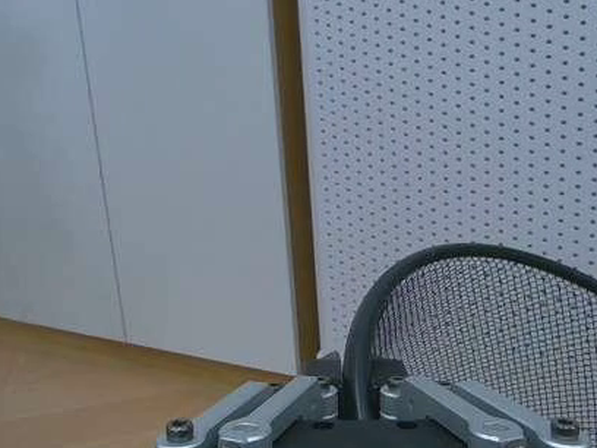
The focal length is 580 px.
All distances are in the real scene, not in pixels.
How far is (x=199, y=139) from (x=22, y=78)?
405 millimetres

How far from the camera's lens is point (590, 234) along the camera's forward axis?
2.095 ft

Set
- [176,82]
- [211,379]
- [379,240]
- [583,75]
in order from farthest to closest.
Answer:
[211,379]
[176,82]
[379,240]
[583,75]

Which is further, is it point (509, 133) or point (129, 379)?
point (129, 379)

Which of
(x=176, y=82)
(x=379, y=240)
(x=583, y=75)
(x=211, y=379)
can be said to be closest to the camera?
(x=583, y=75)

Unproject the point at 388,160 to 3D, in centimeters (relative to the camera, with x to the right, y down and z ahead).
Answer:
(11.9, -8.4, 76.2)

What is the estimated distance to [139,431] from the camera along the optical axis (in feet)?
2.968

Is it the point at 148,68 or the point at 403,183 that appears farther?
the point at 148,68

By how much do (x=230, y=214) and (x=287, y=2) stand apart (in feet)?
1.071

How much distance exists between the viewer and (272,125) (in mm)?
844

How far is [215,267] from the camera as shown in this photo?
0.949 m

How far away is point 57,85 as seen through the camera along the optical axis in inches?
40.80

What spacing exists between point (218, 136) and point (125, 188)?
224 millimetres

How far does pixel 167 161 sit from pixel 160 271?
0.642ft

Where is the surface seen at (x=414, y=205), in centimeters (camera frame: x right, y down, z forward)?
(15.3, -2.4, 75.4)

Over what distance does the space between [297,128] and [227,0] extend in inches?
8.05

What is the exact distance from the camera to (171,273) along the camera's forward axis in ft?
3.274

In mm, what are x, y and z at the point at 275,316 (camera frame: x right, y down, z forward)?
(-36, 148, 914)

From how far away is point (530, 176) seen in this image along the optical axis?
0.664 m

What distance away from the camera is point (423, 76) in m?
0.714

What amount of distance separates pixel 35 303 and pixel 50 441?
387 mm

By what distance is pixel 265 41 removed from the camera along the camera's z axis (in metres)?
0.817
